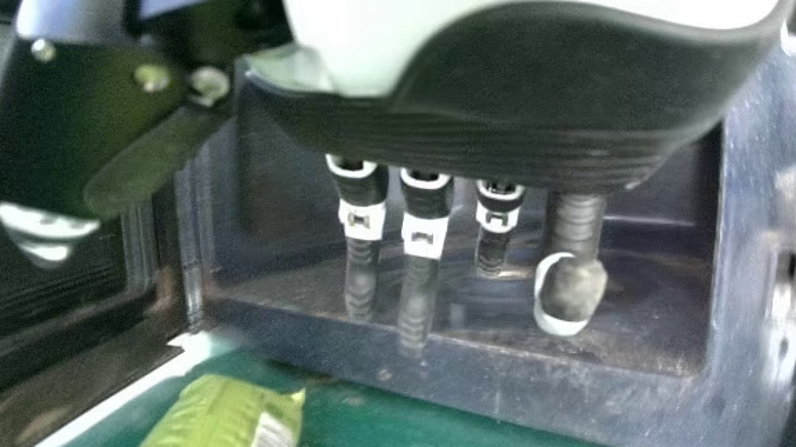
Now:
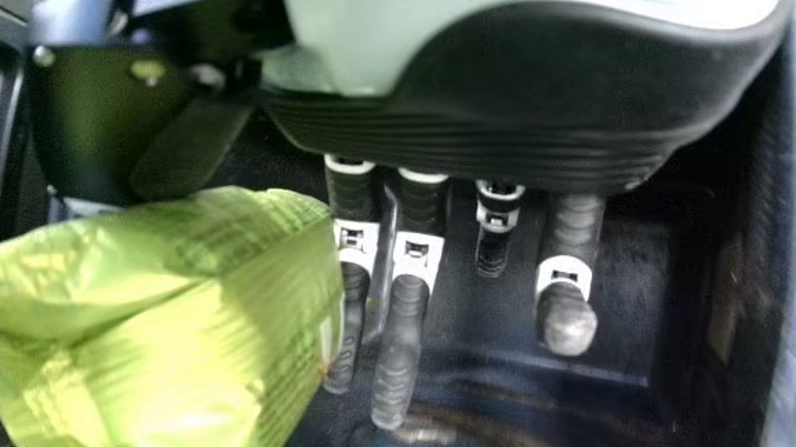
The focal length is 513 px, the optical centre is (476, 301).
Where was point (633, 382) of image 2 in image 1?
[678, 226]
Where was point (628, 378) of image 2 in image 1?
[673, 223]
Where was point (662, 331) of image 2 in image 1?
[699, 180]
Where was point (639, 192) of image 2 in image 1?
hidden
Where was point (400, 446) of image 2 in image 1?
[488, 282]
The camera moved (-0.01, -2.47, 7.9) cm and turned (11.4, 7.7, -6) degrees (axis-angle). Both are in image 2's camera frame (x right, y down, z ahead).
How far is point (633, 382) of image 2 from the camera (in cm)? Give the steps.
In image 1: (678, 226)
Lens distortion: too large to triangulate
Estimated depth ≈ 39.6 cm
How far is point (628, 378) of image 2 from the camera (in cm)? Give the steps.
In image 1: (673, 223)
Lens distortion: too large to triangulate
Estimated depth ≈ 39.9 cm
